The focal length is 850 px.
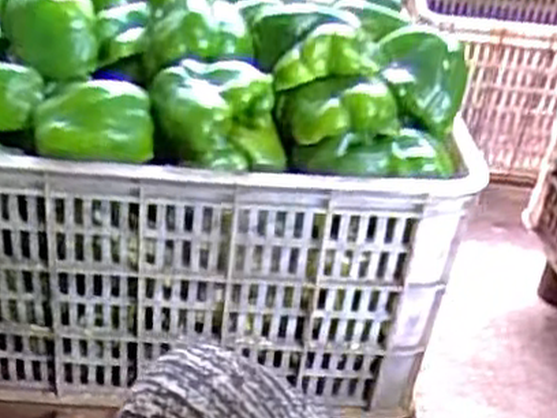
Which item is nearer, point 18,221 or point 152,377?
point 152,377

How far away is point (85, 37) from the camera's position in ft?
2.475

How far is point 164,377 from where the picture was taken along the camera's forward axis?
0.406 m

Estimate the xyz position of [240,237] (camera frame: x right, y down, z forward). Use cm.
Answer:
(-3.3, 2.5, 75.0)

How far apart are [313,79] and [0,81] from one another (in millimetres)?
264

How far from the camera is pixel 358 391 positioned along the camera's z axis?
0.881m

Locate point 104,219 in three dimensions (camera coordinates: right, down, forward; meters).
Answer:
(-0.152, 0.009, 0.733)

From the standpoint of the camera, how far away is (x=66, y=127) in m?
0.679

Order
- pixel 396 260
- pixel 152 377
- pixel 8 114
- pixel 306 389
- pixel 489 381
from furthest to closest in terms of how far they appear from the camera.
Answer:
1. pixel 489 381
2. pixel 306 389
3. pixel 396 260
4. pixel 8 114
5. pixel 152 377

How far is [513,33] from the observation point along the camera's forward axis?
5.063ft

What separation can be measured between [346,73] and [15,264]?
33.5 cm

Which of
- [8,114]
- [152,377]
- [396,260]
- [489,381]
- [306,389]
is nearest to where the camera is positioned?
[152,377]

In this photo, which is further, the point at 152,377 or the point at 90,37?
the point at 90,37

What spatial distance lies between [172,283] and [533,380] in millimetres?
595

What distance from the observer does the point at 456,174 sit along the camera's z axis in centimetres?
75.3

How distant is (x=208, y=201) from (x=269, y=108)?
0.311 ft

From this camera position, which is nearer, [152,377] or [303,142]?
[152,377]

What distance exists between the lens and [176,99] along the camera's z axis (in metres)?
0.704

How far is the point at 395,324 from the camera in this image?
0.819m

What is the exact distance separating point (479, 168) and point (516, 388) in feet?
1.586

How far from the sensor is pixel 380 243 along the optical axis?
2.517 ft

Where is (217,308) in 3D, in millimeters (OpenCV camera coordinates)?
(-57, 94, 797)

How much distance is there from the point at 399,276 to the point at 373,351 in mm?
91
